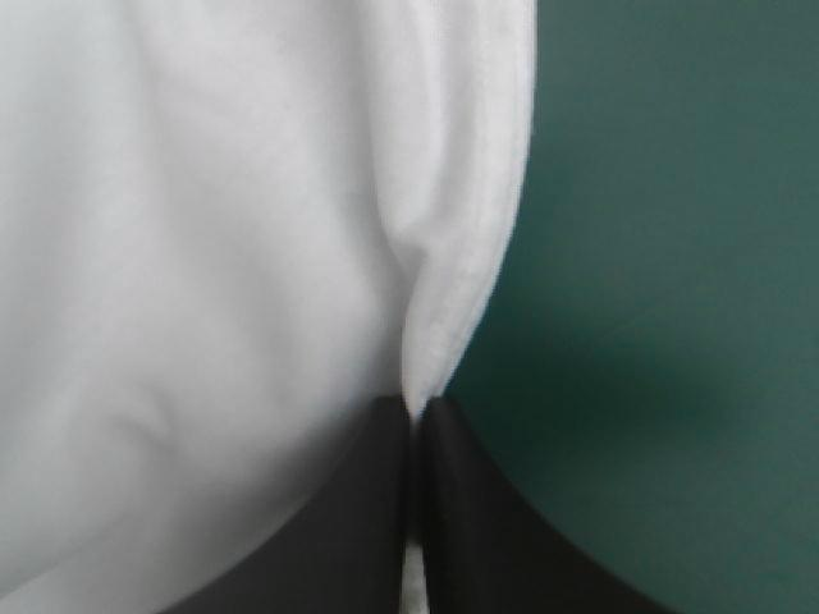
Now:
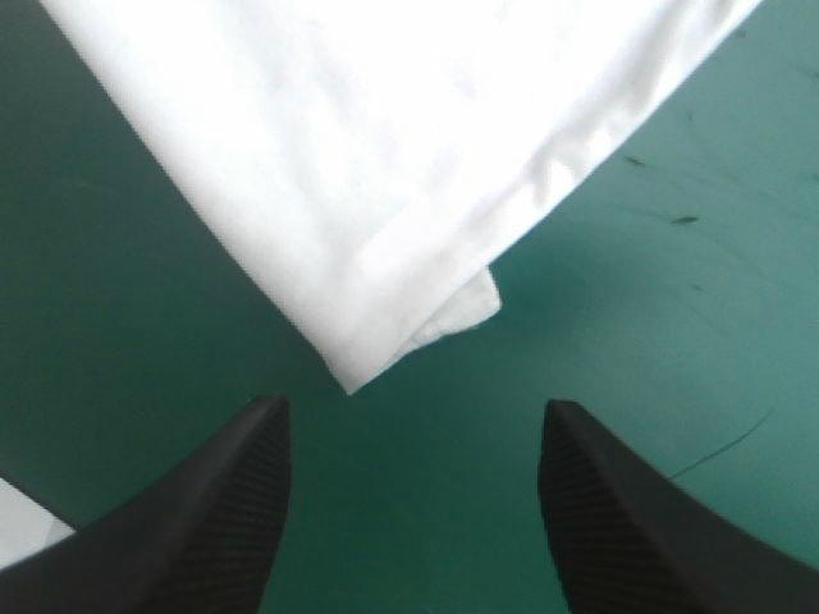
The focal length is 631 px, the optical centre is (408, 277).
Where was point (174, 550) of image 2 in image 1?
on the gripper
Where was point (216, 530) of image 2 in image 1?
on the gripper
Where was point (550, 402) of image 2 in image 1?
on the gripper
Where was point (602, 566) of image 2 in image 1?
on the gripper
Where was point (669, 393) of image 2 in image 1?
out of view
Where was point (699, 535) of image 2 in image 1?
on the gripper
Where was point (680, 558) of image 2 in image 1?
on the gripper
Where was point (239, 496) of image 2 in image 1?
on the gripper
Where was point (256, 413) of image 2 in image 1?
on the gripper
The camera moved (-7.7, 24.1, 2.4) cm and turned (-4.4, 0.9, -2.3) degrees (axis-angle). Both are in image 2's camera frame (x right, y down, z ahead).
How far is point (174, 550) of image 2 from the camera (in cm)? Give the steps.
In image 1: it moves with the camera, so can't triangulate
Estimated depth ≈ 7.0 cm
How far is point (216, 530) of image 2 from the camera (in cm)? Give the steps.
In image 1: it moves with the camera, so can't triangulate
Estimated depth ≈ 8.3 cm
